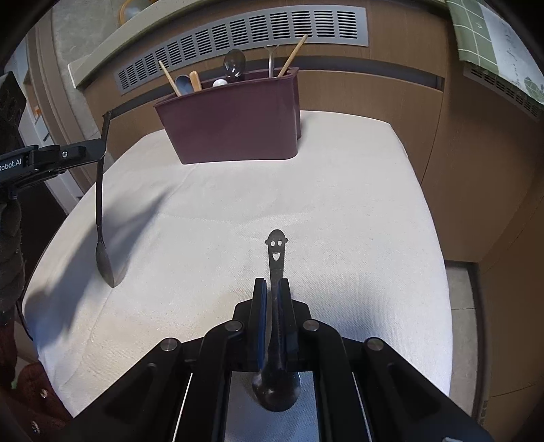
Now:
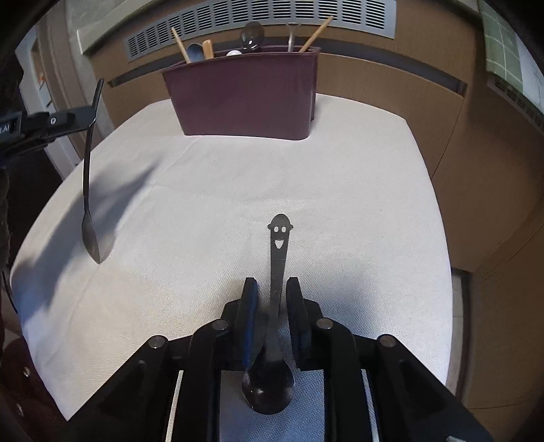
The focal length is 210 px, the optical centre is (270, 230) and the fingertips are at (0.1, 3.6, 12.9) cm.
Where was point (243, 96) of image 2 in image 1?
[232, 123]
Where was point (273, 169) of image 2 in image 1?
[266, 189]
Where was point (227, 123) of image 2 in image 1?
[220, 150]
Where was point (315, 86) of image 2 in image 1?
[298, 106]
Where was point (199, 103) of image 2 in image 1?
[192, 133]
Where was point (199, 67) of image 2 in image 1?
[189, 99]
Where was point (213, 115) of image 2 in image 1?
[206, 143]
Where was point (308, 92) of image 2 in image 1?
[291, 113]
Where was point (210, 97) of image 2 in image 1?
[202, 127]
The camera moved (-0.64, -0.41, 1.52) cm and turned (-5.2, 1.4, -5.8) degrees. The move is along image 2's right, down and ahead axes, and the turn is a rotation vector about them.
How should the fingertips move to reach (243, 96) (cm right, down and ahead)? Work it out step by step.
Match in image 1: (232, 123)
Lens distortion: too large to triangulate
Depth ≈ 19.0 cm
Right of the camera ≈ -2.9 cm
Down from the camera ≈ -14.4 cm
Offset = (right, down, depth) − fingertips = (-2.9, -14.4, 19.0) − (0.1, 3.6, 12.9) = (-3.0, -18.0, 6.1) cm
Between the fingers? no
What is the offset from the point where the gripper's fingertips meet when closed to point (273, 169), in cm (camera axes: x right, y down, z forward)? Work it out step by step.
Match in image 1: (266, 189)
Lens distortion: small
With the camera's turn undone = (266, 189) rotated by (5.2, -1.4, 5.8) degrees = (266, 168)
Disparity in x = 266 − 273 = -7 px, too small to triangulate
Depth ≈ 19.3 cm
Right of the camera ≈ 0.2 cm
Down from the camera ≈ -5.8 cm
Offset = (right, down, depth) − fingertips = (0.2, -5.8, 19.3) − (0.1, 3.6, 12.9) = (0.1, -9.4, 6.4) cm
Between the fingers? no
